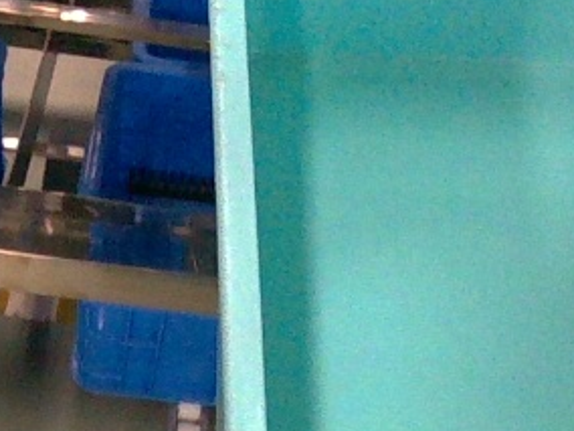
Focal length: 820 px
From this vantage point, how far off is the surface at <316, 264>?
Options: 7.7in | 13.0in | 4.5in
7.7in
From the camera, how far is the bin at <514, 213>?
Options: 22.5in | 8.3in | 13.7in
8.3in
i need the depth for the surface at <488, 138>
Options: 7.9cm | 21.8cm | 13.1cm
21.8cm
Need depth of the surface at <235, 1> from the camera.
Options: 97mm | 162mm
97mm
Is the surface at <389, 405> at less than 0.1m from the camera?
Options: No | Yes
No
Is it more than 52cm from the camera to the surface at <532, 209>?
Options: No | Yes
No
